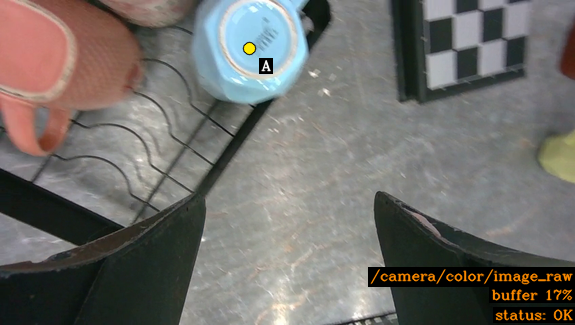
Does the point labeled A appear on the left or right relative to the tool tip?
left
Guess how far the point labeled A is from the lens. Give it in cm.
17.3
